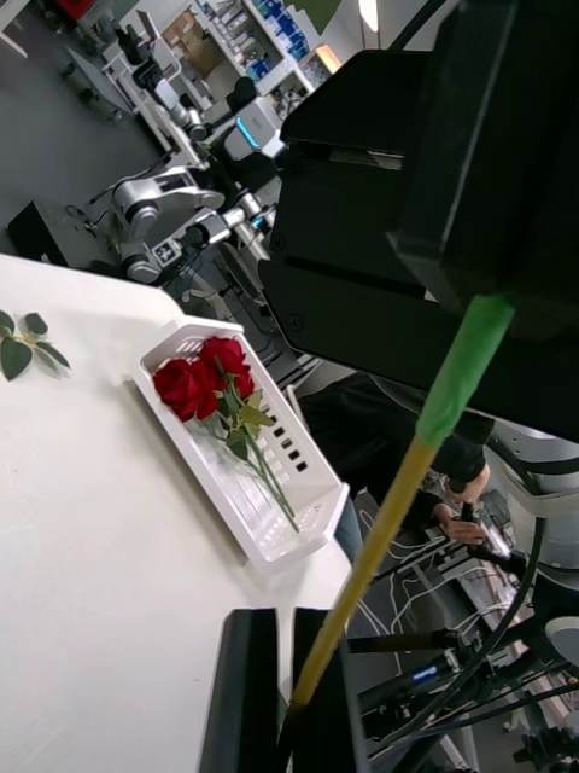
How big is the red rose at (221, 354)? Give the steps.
Actual span ≈ 7.2 cm
Opposite edges: (199, 353), (244, 357)
Span in the image = √((244 - 199)² + (357 - 353)²) = 45 px
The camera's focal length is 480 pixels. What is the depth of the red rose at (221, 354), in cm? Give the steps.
Depth = focal length × actual span / span in the image = 480 × 7.2 / 45 = 76.8 cm
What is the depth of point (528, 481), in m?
0.309
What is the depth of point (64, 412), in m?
0.519
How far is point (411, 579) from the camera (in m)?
4.012
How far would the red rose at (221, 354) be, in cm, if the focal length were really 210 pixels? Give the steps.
Depth = focal length × actual span / span in the image = 210 × 7.2 / 45 = 33.6 cm
